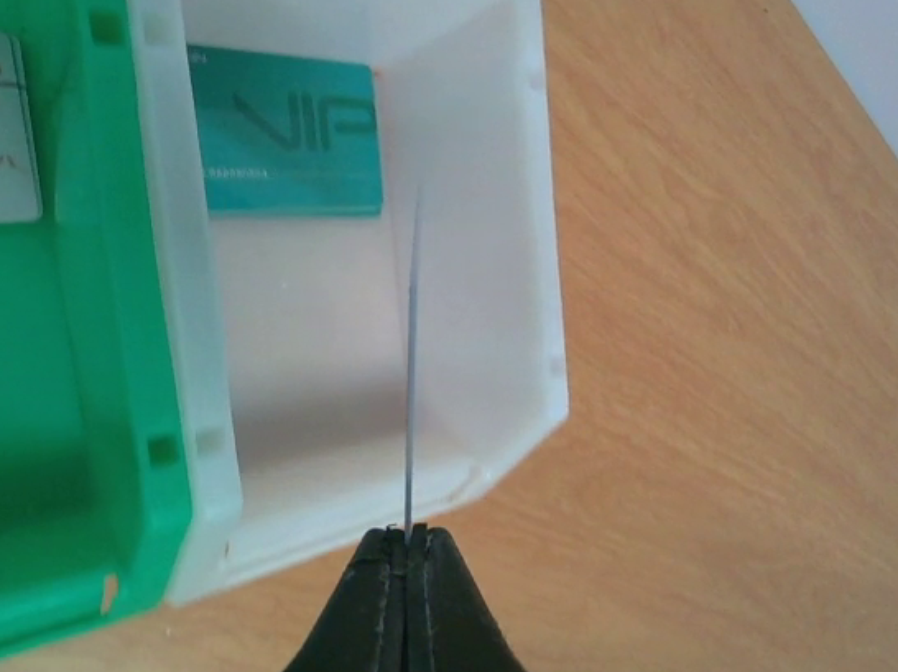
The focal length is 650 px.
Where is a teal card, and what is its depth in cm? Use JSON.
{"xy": [288, 124], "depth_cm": 22.7}
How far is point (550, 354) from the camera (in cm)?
20.5
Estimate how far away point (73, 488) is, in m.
0.198
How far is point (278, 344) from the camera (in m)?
0.236
